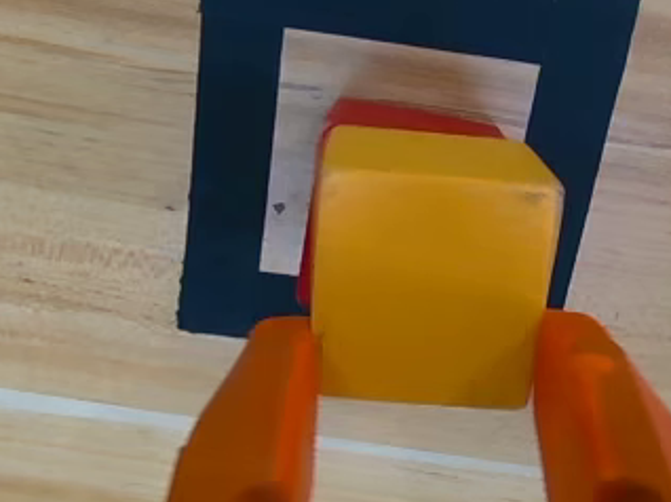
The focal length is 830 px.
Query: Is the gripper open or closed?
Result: The gripper is closed, with its fingers against the sides of a block.
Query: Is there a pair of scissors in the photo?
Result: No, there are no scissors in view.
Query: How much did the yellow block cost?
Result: I can't tell the block's price from the photo.
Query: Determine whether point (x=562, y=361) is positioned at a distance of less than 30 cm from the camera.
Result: Yes.
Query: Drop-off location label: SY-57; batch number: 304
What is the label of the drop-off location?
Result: The drop-off location label is SY-57.
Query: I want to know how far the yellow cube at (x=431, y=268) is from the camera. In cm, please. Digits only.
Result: 13.9
